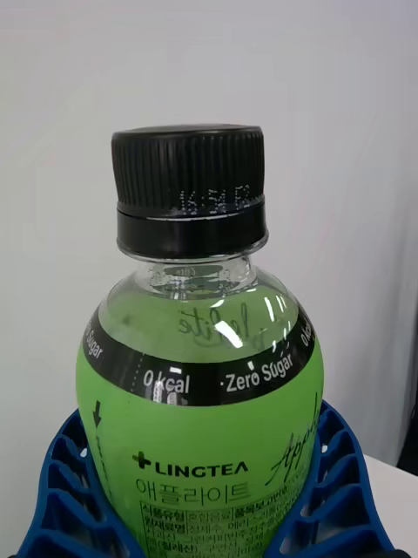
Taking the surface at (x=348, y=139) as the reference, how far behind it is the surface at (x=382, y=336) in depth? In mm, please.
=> Along the viewing axis, the surface at (x=382, y=336) lies beyond the surface at (x=348, y=139) by 255 mm.
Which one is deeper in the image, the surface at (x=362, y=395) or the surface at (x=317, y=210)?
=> Of the pair the surface at (x=317, y=210) and the surface at (x=362, y=395), the one farther out is the surface at (x=362, y=395).
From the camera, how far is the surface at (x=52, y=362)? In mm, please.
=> The camera sees the surface at (x=52, y=362) at a depth of 282 mm.
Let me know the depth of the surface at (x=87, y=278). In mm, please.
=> In camera coordinates, the surface at (x=87, y=278) has a depth of 290 mm.
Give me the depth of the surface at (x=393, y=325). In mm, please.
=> From where the picture was taken, the surface at (x=393, y=325) is about 857 mm away.
